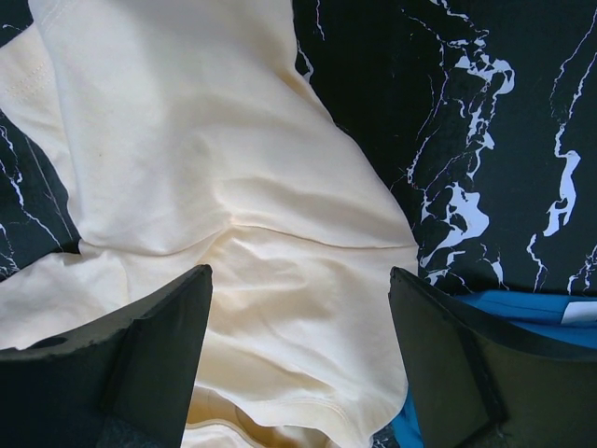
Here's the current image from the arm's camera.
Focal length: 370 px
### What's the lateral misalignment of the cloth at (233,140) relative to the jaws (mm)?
left 32

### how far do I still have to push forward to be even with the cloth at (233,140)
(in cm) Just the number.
7.0

